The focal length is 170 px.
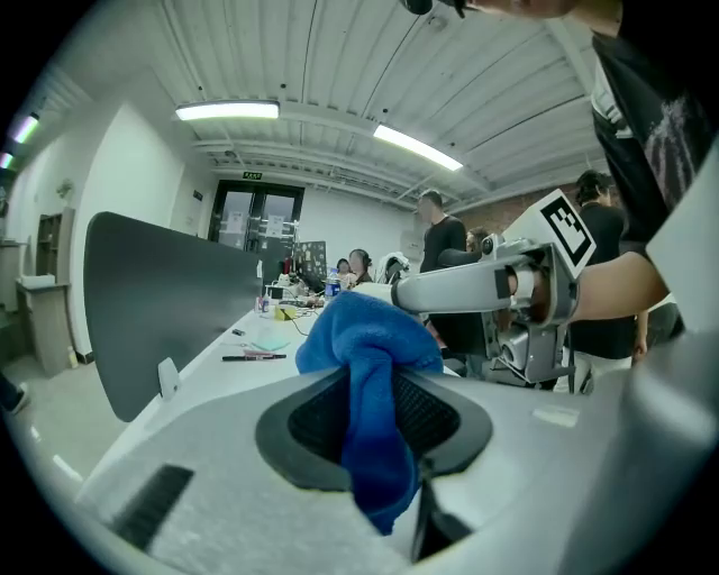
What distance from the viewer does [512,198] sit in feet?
7.212

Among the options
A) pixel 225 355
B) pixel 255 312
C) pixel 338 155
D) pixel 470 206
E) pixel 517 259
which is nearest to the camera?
pixel 517 259

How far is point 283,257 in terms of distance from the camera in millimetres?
3367

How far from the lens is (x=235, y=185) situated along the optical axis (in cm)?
283.3

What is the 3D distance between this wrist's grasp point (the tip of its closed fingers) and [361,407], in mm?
31

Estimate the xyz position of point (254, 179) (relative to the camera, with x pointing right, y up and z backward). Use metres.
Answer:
(-1.923, 1.841, -2.363)

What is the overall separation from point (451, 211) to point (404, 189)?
117.8 centimetres

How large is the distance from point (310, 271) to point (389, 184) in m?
3.004

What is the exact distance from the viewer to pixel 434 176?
8.921 ft

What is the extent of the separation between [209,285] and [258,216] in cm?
368.8

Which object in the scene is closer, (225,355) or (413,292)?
(413,292)

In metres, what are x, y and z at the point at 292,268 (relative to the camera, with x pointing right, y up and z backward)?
(-0.602, 0.132, -1.344)

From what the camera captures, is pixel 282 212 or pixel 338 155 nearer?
pixel 338 155

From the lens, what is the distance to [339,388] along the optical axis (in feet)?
0.264

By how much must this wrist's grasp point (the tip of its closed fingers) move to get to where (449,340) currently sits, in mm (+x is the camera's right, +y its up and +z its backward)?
(83, -7, -56)

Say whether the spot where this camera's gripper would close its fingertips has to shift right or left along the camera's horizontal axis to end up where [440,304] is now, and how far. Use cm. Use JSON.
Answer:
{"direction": "right", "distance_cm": 3.9}

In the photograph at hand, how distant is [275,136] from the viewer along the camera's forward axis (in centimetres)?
191.2

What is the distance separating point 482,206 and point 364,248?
2.664 meters

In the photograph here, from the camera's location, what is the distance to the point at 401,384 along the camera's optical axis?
0.276 ft

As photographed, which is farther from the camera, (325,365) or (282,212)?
(282,212)

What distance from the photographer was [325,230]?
139.08 inches

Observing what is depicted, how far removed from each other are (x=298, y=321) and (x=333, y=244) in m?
3.166

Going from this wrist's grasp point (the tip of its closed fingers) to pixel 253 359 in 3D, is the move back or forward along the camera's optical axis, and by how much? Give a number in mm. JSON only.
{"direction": "forward", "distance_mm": 218}

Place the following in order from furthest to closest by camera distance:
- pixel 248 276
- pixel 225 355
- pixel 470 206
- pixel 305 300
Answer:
pixel 470 206, pixel 305 300, pixel 248 276, pixel 225 355

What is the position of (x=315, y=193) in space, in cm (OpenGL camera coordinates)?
(-109.5, 199.9, -338.0)

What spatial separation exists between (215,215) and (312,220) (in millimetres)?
2155

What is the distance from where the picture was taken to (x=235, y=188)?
2.841 metres
